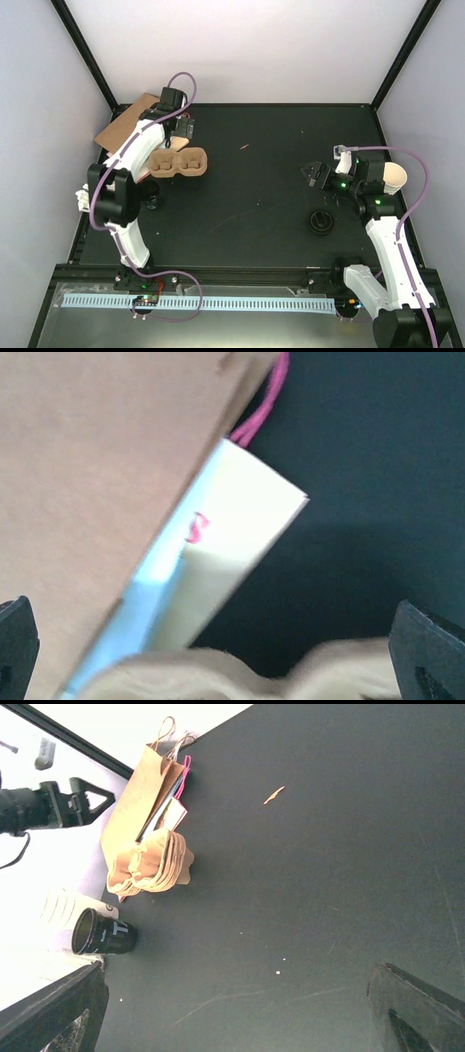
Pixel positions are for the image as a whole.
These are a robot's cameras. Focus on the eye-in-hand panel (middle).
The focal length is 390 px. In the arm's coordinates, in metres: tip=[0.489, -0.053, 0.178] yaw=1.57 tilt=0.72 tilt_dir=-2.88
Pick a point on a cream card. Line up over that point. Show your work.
Cream card: at (237, 528)
Where the gripper would land: (273, 600)
Gap right in the picture ≈ -0.022 m
Gap up in the picture ≈ 0.047 m
Picture right, in the arm's axes = (cos(yaw), sin(yaw)) = (cos(1.57), sin(1.57)) = (0.001, 1.000)
Picture up, in the arm's axes = (-sin(yaw), cos(yaw)) = (-1.000, 0.001)
Move = gap right × picture right + gap up × picture up = -0.022 × (0.001, 1.000) + 0.047 × (-1.000, 0.001) = (-0.047, -0.022) m
New position = tip + move = (0.489, -0.053) + (-0.047, -0.022) = (0.442, -0.075) m
Distance to move = √((-0.047)² + (-0.022)²) = 0.052 m
Lined up already (within 0.02 m)? 0.052 ≥ 0.02, so no
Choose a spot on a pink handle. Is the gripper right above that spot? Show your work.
Pink handle: at (276, 369)
Where the gripper would land: (273, 600)
Gap right in the picture ≈ 0.009 m
Gap up in the picture ≈ 0.149 m
Picture right, in the arm's axes = (cos(yaw), sin(yaw)) = (cos(1.57), sin(1.57)) = (0.001, 1.000)
Picture up, in the arm's axes = (-sin(yaw), cos(yaw)) = (-1.000, 0.001)
Move = gap right × picture right + gap up × picture up = 0.009 × (0.001, 1.000) + 0.149 × (-1.000, 0.001) = (-0.149, 0.009) m
New position = tip + move = (0.489, -0.053) + (-0.149, 0.009) = (0.340, -0.044) m
Distance to move = √((-0.149)² + 0.009²) = 0.149 m
Lined up (within 0.02 m)? 0.149 ≥ 0.02, so no
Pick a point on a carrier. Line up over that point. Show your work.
Carrier: at (231, 690)
Where the gripper would land: (273, 600)
Gap right in the picture ≈ -0.014 m
Gap up in the picture ≈ -0.038 m
Picture right, in the arm's axes = (cos(yaw), sin(yaw)) = (cos(1.57), sin(1.57)) = (0.001, 1.000)
Picture up, in the arm's axes = (-sin(yaw), cos(yaw)) = (-1.000, 0.001)
Move = gap right × picture right + gap up × picture up = -0.014 × (0.001, 1.000) + (-0.038) × (-1.000, 0.001) = (0.038, -0.014) m
New position = tip + move = (0.489, -0.053) + (0.038, -0.014) = (0.527, -0.067) m
Distance to move = √(0.038² + (-0.014)²) = 0.040 m
Lined up already (within 0.02 m)? 0.040 ≥ 0.02, so no
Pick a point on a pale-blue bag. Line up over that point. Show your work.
Pale-blue bag: at (147, 576)
Where the gripper would land: (273, 600)
Gap right in the picture ≈ -0.076 m
Gap up in the picture ≈ 0.015 m
Picture right, in the arm's axes = (cos(yaw), sin(yaw)) = (cos(1.57), sin(1.57)) = (0.001, 1.000)
Picture up, in the arm's axes = (-sin(yaw), cos(yaw)) = (-1.000, 0.001)
Move = gap right × picture right + gap up × picture up = -0.076 × (0.001, 1.000) + 0.015 × (-1.000, 0.001) = (-0.015, -0.076) m
New position = tip + move = (0.489, -0.053) + (-0.015, -0.076) = (0.474, -0.129) m
Distance to move = √((-0.015)² + (-0.076)²) = 0.077 m
Lined up already (within 0.02 m)? 0.077 ≥ 0.02, so no
